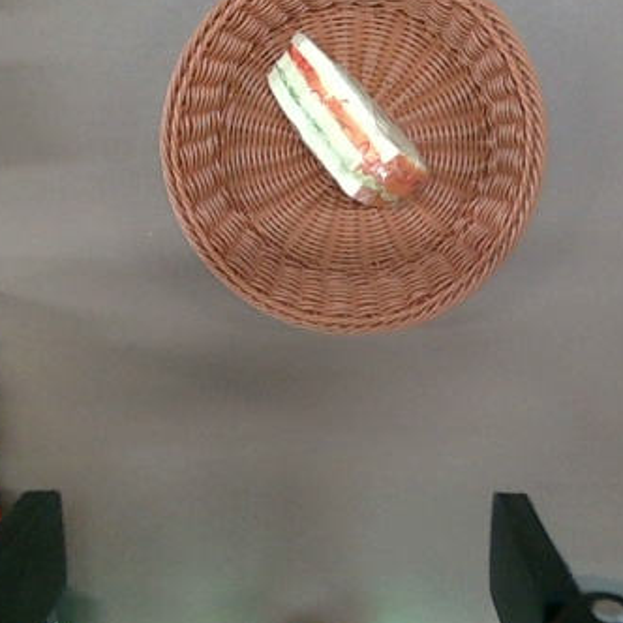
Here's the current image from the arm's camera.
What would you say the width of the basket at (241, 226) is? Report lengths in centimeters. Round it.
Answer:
Roughly 29 cm
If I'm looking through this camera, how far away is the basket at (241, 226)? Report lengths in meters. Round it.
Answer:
Roughly 0.61 m
